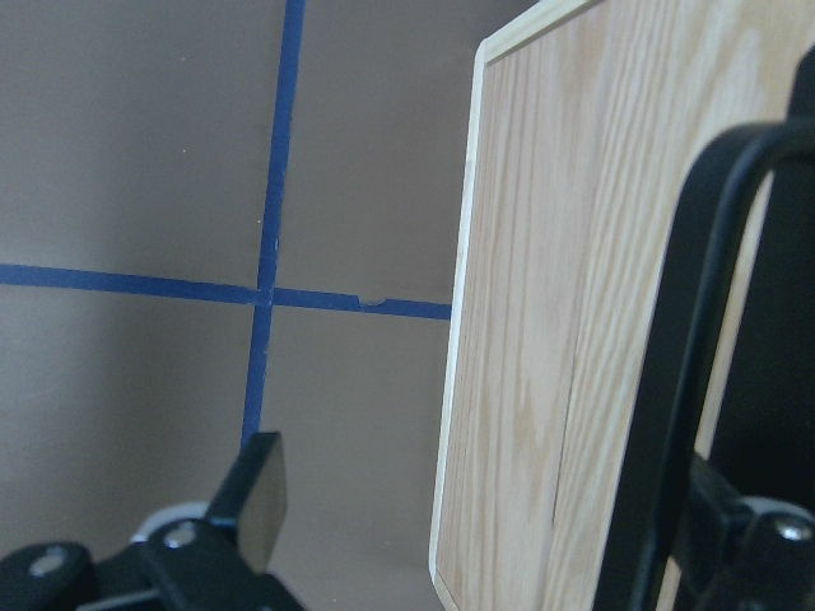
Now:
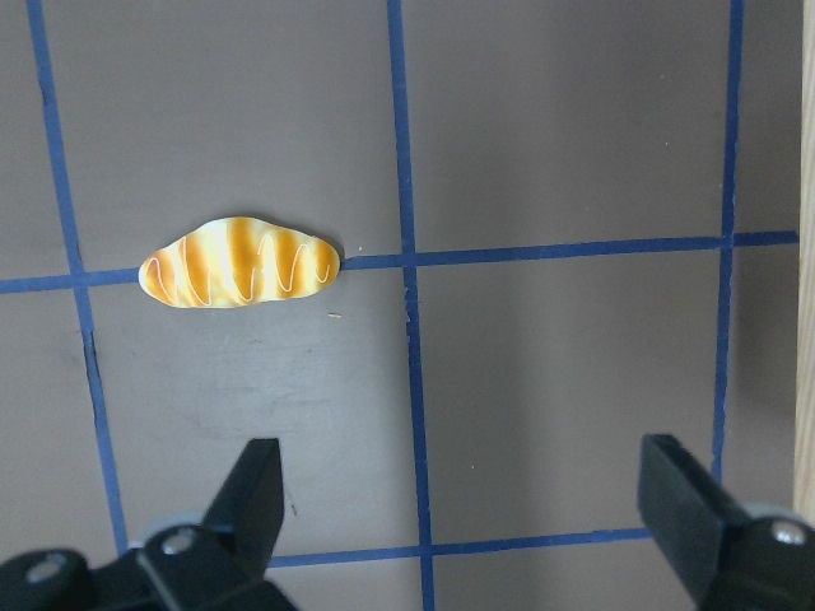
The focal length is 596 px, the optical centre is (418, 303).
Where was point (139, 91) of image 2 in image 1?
out of view
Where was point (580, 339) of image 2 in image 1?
[31, 405]
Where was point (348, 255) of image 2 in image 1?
out of view
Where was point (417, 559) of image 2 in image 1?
out of view
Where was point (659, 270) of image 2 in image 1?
[161, 322]
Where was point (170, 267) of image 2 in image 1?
out of view
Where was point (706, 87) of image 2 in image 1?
[243, 86]
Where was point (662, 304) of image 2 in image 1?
[165, 370]
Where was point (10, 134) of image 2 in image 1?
out of view
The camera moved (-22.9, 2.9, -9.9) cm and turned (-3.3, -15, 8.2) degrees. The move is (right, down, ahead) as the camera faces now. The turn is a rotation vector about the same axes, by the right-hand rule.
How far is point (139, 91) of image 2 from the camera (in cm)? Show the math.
In image 1: out of view, so can't triangulate
Estimated depth: about 40.3 cm
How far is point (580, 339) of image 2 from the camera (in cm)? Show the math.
In image 1: (31, 405)
Lens distortion: small
Without the rotation = (31, 405) rotated by (3.3, 15, -8.2) degrees = (240, 397)
Disparity in x = 240 - 580 = -340 px
Pixels from centre = 240 - 418 = -178 px
Depth = (focal length * move right - pixels from centre * move ahead) / disparity = (596 * (-22.9) - (-178) * (-9.9)) / (-340) = (-13648.4 - 1762.2) / (-340) = -15410.6 / (-340) = 45.3 cm
